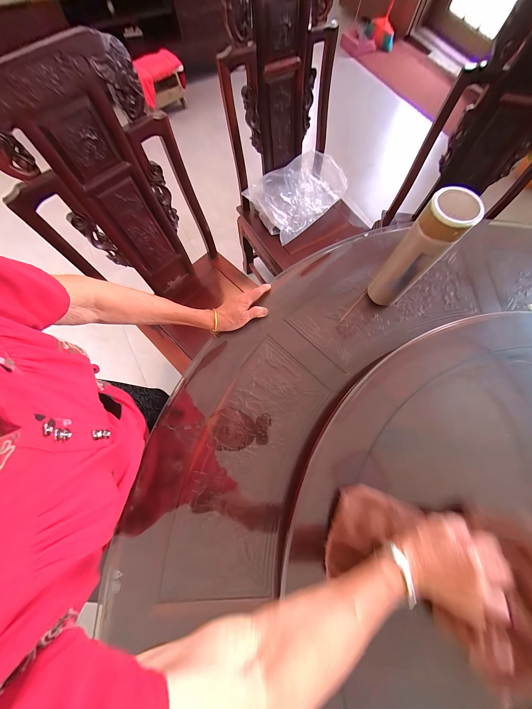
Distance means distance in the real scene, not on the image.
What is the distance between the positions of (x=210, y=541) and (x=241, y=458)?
14.1 cm

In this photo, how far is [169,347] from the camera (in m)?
0.839

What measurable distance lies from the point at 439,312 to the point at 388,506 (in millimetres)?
434

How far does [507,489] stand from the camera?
354 mm

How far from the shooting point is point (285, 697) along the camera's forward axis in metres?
0.178

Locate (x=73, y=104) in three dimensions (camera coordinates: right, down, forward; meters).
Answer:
(-0.386, -0.503, 0.455)

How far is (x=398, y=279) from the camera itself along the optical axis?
0.434m

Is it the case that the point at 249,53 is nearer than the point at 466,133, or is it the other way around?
the point at 249,53

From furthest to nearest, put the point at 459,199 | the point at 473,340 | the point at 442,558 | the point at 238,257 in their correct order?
the point at 238,257 > the point at 473,340 > the point at 459,199 > the point at 442,558

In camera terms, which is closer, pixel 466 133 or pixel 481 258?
pixel 481 258

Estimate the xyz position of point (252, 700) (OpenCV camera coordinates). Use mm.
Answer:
(-10, 259, 169)

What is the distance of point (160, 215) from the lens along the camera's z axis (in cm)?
71.7

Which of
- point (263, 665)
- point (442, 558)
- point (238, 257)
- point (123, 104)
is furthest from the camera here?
point (238, 257)

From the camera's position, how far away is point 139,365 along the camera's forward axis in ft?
4.137

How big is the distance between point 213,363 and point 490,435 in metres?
0.508

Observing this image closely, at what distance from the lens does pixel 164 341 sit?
32.98 inches

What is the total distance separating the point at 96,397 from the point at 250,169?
1.205 metres

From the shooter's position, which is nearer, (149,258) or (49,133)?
(49,133)

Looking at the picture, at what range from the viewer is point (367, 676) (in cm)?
29.1

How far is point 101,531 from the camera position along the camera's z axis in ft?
0.730

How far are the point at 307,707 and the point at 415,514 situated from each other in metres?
0.232

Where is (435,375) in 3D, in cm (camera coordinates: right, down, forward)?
(30.4, 3.8, 40.7)

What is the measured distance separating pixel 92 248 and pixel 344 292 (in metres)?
0.706
